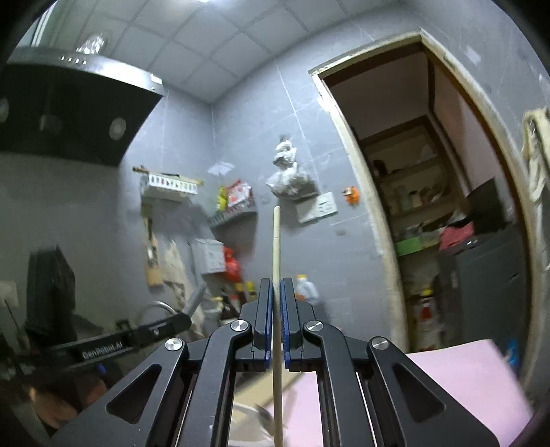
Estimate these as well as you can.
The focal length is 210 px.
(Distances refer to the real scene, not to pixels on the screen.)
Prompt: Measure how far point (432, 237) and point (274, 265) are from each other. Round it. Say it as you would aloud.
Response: One hundred ninety-four centimetres

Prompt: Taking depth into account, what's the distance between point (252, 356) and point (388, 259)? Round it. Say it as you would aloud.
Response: Seventy-six centimetres

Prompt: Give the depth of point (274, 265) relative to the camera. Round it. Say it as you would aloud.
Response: Fourteen centimetres

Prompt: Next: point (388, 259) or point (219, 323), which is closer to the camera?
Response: Point (388, 259)

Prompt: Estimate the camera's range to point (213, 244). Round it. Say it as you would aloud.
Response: Ninety-seven centimetres

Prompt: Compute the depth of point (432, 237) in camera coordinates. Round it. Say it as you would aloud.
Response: One hundred forty-eight centimetres

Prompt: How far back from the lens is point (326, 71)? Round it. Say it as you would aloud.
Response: Eighty-six centimetres

